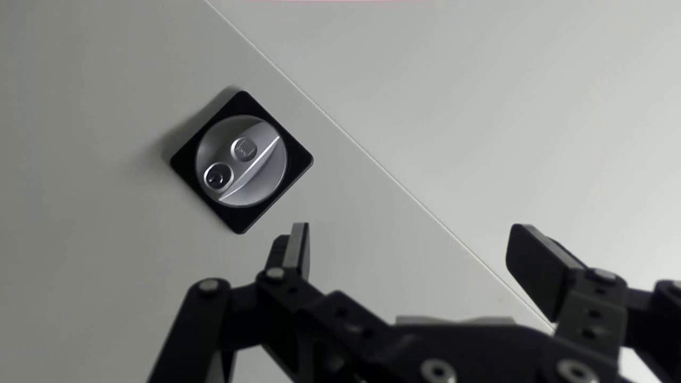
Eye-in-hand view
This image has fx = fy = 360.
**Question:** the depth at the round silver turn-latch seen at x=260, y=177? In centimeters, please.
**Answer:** 29.9 centimeters.

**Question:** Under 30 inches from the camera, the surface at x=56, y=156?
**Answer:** Yep

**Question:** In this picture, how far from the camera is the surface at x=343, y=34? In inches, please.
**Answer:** 13.4 inches or so.

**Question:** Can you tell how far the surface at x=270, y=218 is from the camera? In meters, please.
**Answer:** 0.301 meters or so.

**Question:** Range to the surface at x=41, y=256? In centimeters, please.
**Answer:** The surface at x=41, y=256 sits about 29.8 centimeters away.

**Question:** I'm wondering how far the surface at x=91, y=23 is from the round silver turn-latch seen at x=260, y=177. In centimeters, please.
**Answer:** That's roughly 21.7 centimeters.

